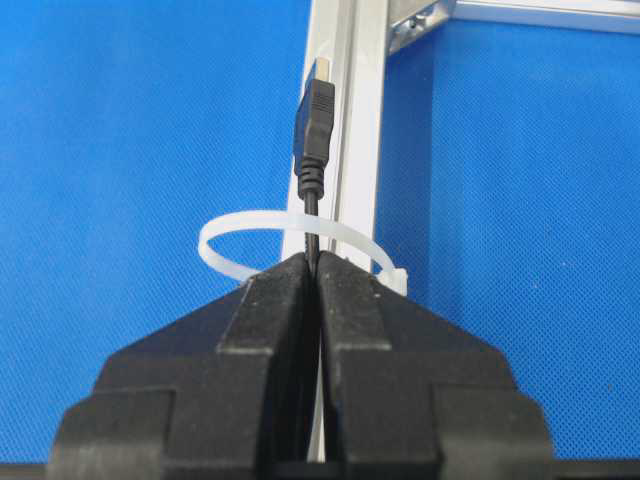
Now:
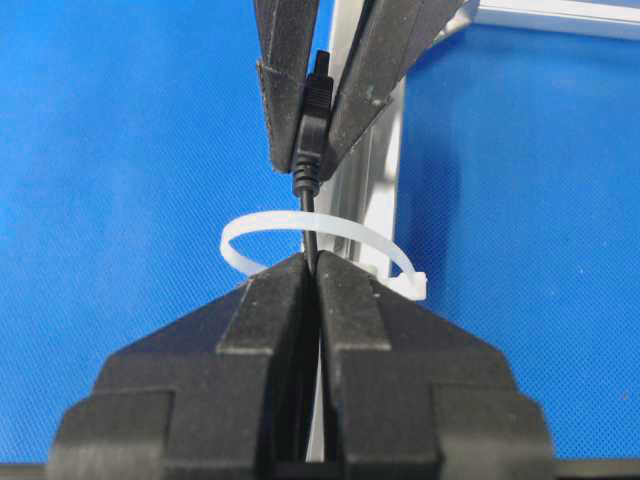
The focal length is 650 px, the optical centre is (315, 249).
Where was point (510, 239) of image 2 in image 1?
[492, 233]
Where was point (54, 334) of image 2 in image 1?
[37, 339]
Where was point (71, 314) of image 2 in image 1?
[54, 318]
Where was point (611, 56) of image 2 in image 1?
[589, 49]
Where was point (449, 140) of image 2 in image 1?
[430, 136]
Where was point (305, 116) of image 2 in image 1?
moved
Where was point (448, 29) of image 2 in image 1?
[427, 25]
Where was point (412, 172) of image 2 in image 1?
[393, 168]
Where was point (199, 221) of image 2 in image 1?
[181, 222]
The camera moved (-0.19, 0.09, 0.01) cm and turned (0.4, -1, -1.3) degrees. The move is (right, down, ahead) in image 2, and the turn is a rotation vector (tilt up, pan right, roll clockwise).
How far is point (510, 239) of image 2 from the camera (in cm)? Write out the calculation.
Same point in image 1: (492, 233)
Lens distortion: small
With the camera's turn undone = (492, 233) rotated by (-0.4, 1, 1.3) degrees = (504, 242)
Disparity in x = 504 - 510 = -6 px, too small to triangulate
Depth ≈ 24.3 cm
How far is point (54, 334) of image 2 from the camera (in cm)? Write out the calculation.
Same point in image 1: (37, 339)
Lens distortion: small
With the camera's turn undone = (37, 339) rotated by (-0.4, 1, 1.3) degrees = (48, 337)
Disparity in x = 48 - 54 = -6 px, too small to triangulate
Depth ≈ 22.3 cm
